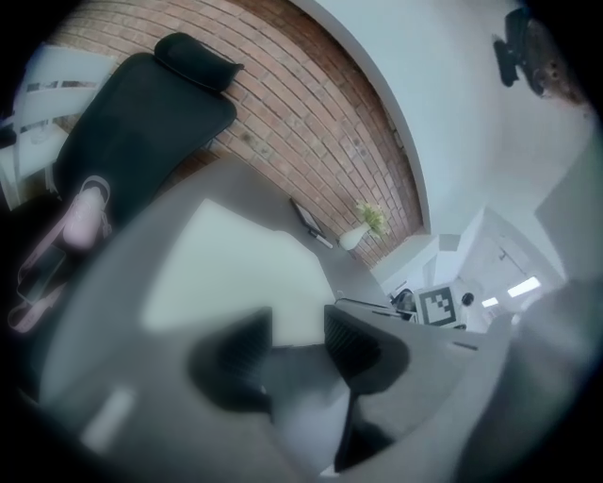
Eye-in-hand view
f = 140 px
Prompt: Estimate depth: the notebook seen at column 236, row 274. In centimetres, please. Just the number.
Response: 16.4

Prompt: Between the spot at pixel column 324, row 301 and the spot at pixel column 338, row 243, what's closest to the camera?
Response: spot at pixel column 324, row 301

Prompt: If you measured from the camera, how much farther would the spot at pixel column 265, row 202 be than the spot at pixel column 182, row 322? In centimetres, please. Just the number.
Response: 32.2

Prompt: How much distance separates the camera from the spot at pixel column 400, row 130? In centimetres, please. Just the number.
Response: 53.2

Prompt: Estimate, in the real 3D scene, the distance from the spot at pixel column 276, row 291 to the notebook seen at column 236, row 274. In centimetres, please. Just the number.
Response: 6.1

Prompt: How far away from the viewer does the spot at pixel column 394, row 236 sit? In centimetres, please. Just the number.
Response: 116.4

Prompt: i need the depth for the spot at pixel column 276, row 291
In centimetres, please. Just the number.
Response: 19.1

